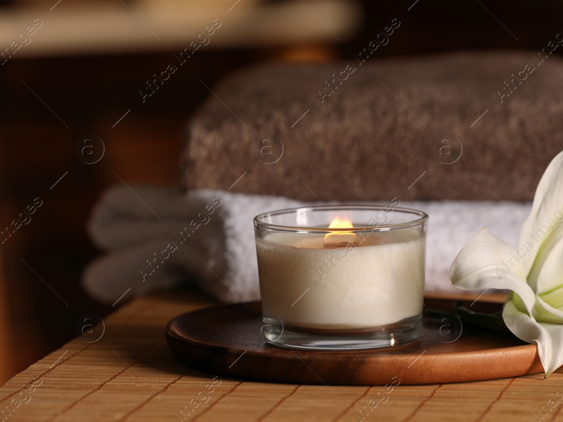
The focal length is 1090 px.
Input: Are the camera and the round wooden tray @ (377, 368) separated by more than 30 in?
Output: No
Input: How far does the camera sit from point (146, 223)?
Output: 29.1 in
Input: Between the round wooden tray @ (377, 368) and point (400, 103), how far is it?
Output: 11.1 in
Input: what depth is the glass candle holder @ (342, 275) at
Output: 19.9 in
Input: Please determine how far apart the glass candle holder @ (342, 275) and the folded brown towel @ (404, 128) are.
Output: 9.5 in
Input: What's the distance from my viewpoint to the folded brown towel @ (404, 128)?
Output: 28.6 in
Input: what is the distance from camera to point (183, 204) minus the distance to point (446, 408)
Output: 9.6 in
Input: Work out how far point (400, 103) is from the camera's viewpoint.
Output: 28.8 in
